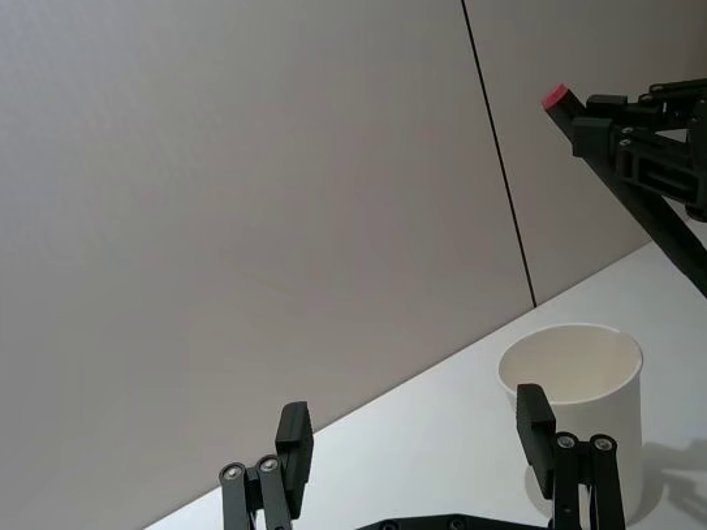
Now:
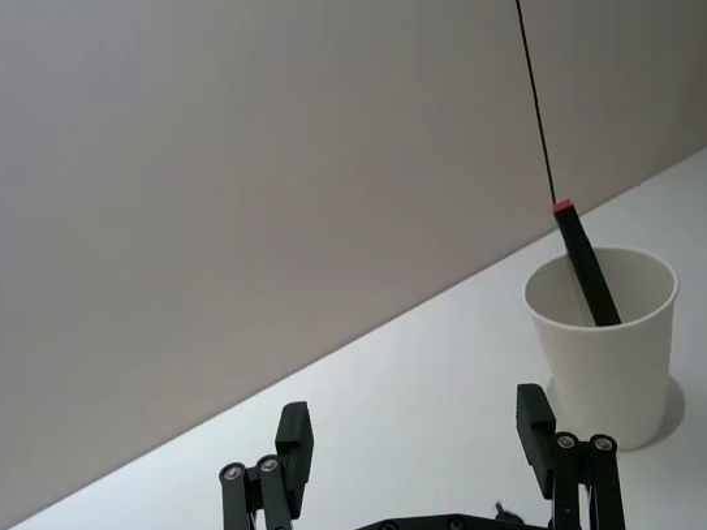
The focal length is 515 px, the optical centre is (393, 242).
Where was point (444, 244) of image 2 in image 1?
[422, 324]
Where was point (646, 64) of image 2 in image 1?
hidden
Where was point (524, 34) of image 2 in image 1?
[490, 129]
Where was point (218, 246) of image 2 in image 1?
[198, 328]
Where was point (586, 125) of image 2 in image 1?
[552, 211]
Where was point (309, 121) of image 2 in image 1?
[291, 207]
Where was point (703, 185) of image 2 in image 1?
[665, 265]
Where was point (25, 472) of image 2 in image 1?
out of view
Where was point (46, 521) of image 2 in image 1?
out of view
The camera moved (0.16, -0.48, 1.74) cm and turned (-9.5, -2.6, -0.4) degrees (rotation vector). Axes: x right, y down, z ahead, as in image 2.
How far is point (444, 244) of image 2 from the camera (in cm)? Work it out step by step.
In image 1: (422, 324)
Lens distortion: small
Without the rotation = (422, 324) rotated by (9.5, 2.6, 0.4) degrees = (445, 238)
Parallax in y = 238 − 244 = -6 px, too small to triangulate
Depth ≈ 54.8 cm
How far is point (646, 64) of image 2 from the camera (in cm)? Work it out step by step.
In image 1: hidden, so can't triangulate
Depth ≈ 59.4 cm
